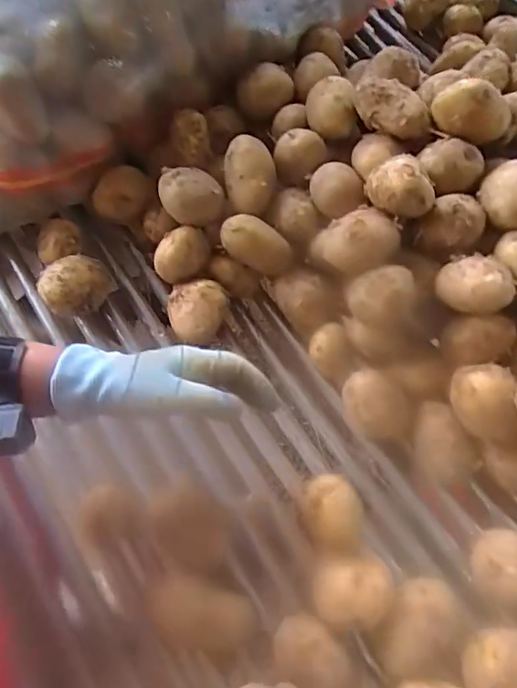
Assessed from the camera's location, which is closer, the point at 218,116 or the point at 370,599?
the point at 370,599

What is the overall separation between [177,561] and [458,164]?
46.8 centimetres

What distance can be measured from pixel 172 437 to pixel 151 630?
0.177 metres

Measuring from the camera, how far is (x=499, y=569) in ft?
1.535

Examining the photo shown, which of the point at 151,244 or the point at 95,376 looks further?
the point at 151,244

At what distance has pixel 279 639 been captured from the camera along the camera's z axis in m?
0.437

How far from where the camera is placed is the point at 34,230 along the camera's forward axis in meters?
0.632

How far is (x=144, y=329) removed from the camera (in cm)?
60.0

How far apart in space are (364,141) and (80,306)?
34.8cm

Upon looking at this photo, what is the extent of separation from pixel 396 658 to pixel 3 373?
391 mm

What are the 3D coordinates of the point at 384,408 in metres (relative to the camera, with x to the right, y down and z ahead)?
(0.124, 0.064, 0.520)

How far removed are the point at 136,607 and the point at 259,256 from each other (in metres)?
0.366

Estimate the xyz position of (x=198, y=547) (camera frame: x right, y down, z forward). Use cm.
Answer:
(-5.7, 19.5, 50.4)

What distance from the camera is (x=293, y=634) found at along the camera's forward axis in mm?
435

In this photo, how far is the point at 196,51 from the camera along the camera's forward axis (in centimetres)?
63.3

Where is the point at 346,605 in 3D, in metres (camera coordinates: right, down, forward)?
(0.071, 0.212, 0.426)

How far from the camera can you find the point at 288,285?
1.863 ft

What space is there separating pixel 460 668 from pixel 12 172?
0.628 m

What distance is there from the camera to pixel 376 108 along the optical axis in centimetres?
53.8

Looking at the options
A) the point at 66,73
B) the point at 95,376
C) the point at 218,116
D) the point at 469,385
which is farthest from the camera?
the point at 218,116

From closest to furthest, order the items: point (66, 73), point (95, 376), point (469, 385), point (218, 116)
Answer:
1. point (95, 376)
2. point (469, 385)
3. point (66, 73)
4. point (218, 116)

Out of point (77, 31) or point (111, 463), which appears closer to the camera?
point (111, 463)

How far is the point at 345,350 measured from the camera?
21.51 inches
